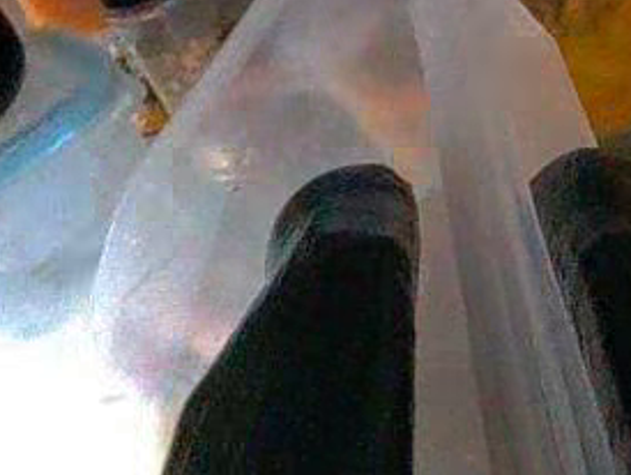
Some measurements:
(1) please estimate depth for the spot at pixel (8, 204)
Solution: 23.0 cm.
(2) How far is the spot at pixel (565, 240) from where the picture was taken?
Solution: 8.4 cm.
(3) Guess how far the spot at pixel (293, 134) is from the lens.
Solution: 19.4 cm.
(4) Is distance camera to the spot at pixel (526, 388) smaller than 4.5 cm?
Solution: Nope.
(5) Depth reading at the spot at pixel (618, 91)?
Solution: 21.9 cm.
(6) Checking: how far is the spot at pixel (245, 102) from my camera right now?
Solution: 20.5 cm.
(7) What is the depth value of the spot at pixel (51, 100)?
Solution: 23.5 cm.
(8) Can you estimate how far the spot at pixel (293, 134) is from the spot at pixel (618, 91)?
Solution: 8.4 cm.
